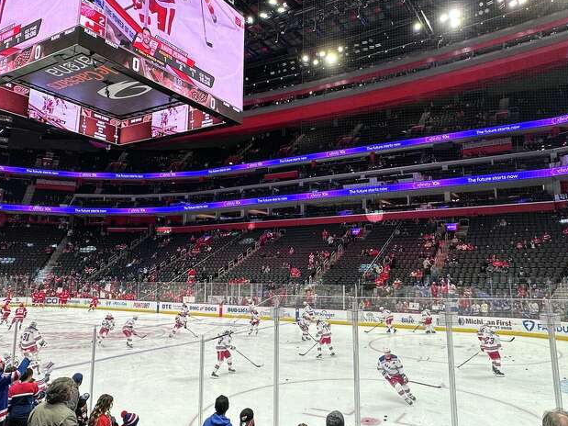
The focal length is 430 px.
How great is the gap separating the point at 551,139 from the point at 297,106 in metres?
15.9

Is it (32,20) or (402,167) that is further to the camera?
(402,167)

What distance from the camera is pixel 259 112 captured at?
31673mm

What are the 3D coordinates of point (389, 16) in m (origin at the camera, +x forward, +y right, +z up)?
(18.98, 4.78, 8.82)

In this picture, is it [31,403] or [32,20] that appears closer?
[31,403]

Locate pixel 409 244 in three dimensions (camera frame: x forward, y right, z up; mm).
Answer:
(24394, 7152, -1711)

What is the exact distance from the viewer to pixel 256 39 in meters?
22.1

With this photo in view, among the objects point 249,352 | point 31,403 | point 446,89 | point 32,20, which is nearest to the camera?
point 31,403

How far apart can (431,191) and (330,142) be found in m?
8.67

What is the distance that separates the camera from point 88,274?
33.4 meters

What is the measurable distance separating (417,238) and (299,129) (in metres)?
14.9

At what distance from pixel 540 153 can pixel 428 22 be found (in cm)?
995

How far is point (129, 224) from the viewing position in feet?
138

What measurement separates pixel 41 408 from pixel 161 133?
25.7ft

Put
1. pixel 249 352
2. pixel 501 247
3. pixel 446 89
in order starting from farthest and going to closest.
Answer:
pixel 446 89 > pixel 501 247 > pixel 249 352

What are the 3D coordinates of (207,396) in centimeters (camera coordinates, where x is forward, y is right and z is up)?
(873, -146, -356)

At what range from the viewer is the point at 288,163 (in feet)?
108

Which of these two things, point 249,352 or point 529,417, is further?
point 249,352

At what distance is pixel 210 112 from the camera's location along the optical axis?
9250 millimetres

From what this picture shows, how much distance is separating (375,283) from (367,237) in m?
5.91

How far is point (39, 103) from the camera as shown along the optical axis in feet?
32.2

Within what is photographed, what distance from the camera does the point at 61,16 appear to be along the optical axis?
22.6 ft

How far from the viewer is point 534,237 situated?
20.9 metres
